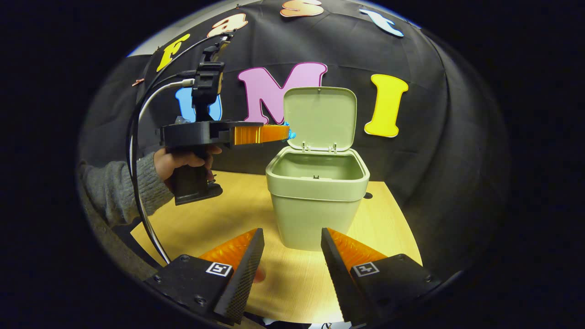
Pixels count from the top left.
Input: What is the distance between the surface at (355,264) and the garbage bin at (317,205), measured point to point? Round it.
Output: 19 cm
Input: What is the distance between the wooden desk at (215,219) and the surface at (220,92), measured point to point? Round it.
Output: 60 cm
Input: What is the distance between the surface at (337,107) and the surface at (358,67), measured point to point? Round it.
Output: 27 cm
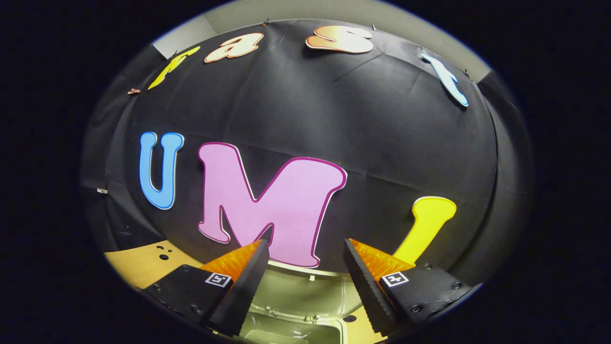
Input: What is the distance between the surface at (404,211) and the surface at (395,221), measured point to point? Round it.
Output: 3 cm
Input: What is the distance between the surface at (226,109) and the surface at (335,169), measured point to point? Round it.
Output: 29 cm
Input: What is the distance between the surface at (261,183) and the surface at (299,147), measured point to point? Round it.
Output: 11 cm
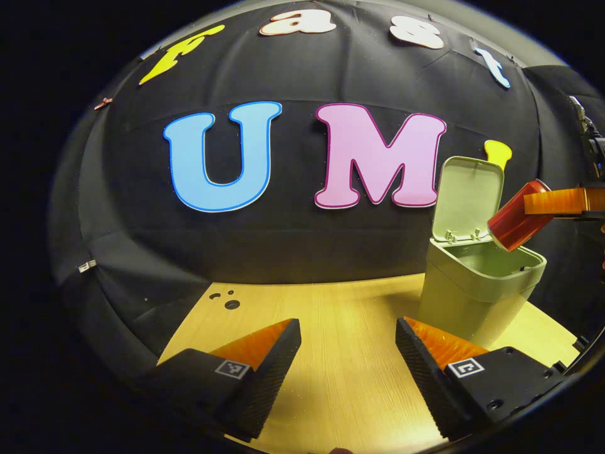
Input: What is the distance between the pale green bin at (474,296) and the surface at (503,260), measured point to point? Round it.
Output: 22 cm
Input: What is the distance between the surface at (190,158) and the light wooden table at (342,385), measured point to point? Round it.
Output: 69 cm
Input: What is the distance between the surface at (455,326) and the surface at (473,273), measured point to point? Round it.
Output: 13 cm
